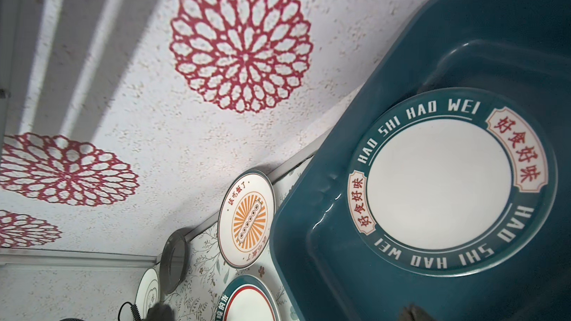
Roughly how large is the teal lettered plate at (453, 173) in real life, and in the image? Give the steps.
Actual size ≈ 17.5 cm
Edges: (451, 88), (451, 275)
Size in pixels = 275 − 88 = 187 px
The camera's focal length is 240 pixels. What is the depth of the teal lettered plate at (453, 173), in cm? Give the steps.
Depth = focal length × actual size ÷ size in pixels = 240 × 17.5 ÷ 187 = 22.5 cm
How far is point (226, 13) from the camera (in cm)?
25.1
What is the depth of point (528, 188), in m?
0.191
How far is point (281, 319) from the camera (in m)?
0.366
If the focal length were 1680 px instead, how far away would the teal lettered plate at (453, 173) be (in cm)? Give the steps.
Depth = focal length × actual size ÷ size in pixels = 1680 × 17.5 ÷ 187 = 157.2 cm
